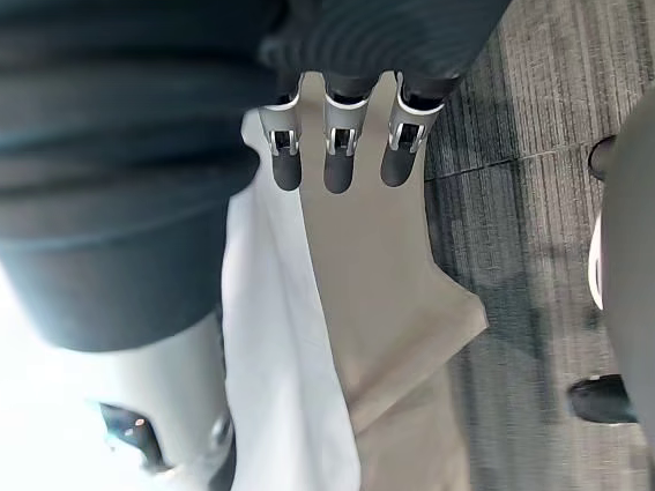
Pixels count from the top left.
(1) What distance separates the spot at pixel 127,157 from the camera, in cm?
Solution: 5.0
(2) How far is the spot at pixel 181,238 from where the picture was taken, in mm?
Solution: 60
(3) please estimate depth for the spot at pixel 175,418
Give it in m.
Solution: 0.071
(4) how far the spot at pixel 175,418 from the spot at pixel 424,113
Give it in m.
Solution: 0.123
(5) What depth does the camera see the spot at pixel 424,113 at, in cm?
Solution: 13.0
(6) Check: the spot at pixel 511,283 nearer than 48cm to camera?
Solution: no
